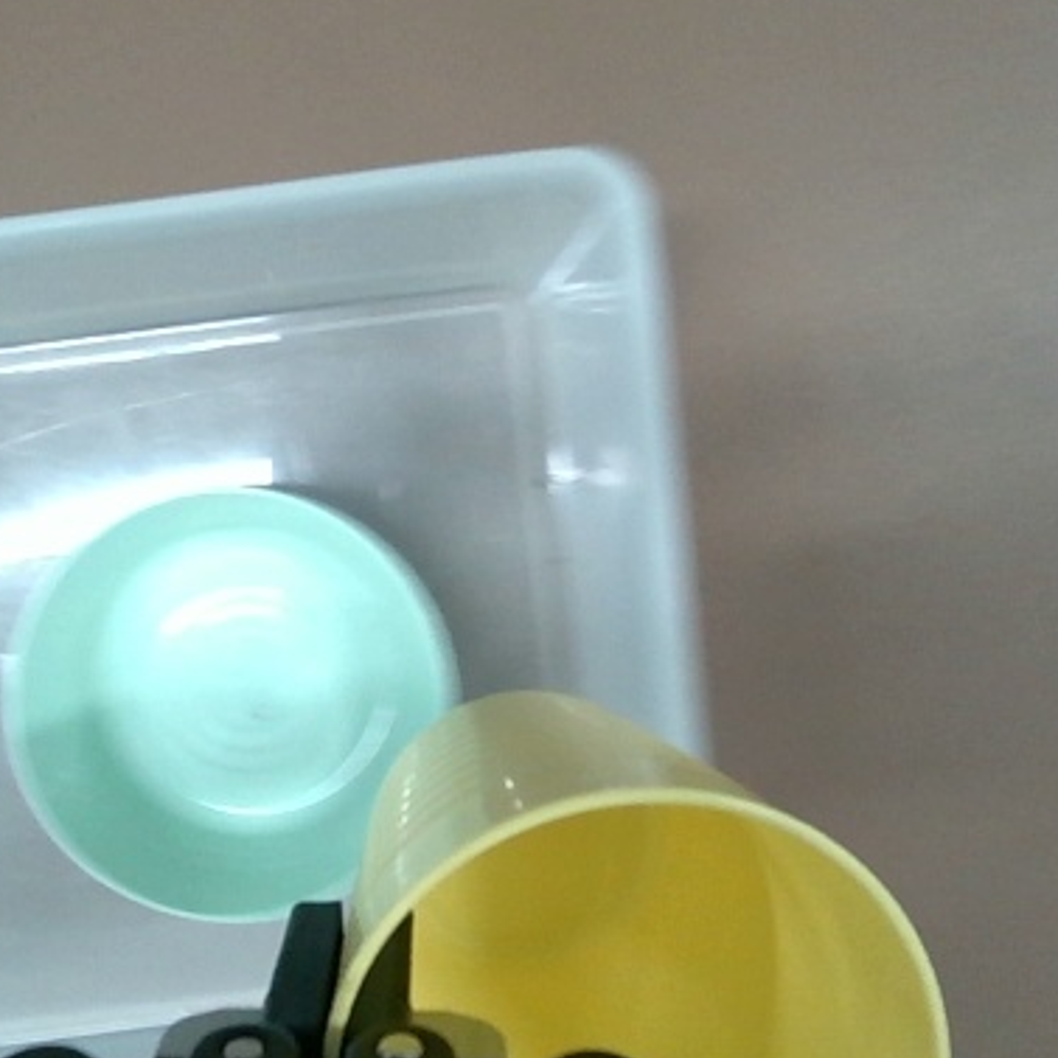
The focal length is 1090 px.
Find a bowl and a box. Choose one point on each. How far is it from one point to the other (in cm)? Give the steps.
Bowl: at (237, 700), depth ≈ 34.0 cm
Box: at (71, 279), depth ≈ 26.9 cm
Gap across the image ≈ 11.5 cm
Depth gap = 34.0 − 26.9 = 7.1 cm
Straight-line distance = √(gap across the image² + depth gap²) = √(11.5² + 7.1²) = 13.5 cm
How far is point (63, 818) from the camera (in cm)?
31.7
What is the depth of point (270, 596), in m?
0.336
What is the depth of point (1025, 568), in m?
0.341
